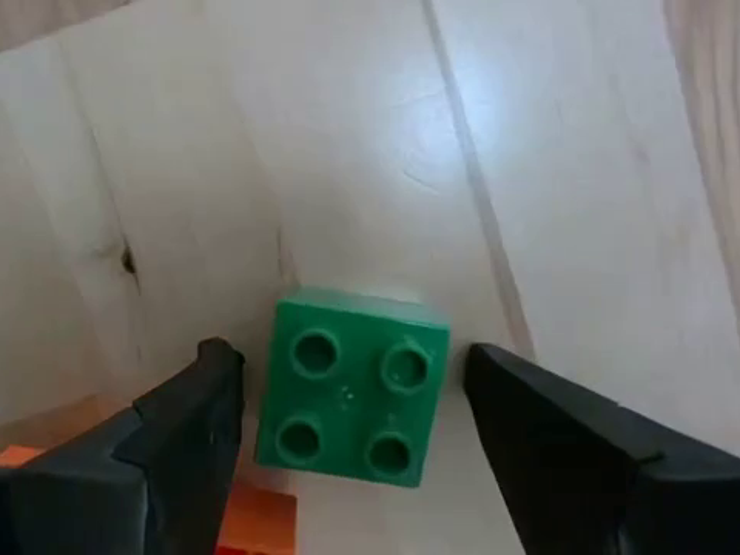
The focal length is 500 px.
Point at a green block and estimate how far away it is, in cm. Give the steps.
Position in the image: (358, 346)
Opposite edges: (268, 373), (437, 399)
Span in the image = √((437 − 268)² + (399 − 373)²) = 171 px
Physical span ≈ 2.9 cm
Distance = focal length × physical span ÷ span in the image = 500 × 2.9 ÷ 171 = 8.5 cm
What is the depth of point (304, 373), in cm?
8.4
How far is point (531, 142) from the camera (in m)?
0.10
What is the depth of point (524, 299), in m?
0.10
